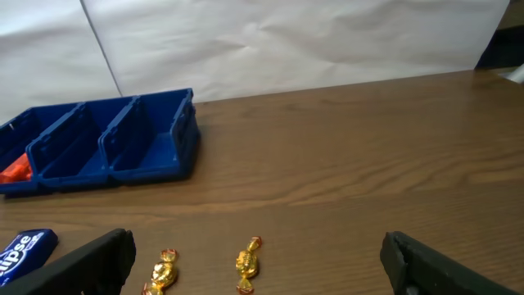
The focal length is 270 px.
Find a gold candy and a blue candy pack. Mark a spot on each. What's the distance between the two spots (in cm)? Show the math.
Gold candy: at (246, 265), depth ≈ 25.6 cm
Blue candy pack: at (24, 256), depth ≈ 27.3 cm
Gap in the image plane ≈ 22.8 cm
Depth gap = 27.3 - 25.6 = 1.7 cm
Distance = √(gap in the image plane² + depth gap²) = √(22.8² + 1.7²) = 22.9 cm
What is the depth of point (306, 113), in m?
0.512
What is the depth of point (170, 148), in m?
0.454
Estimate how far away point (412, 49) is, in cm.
55.4
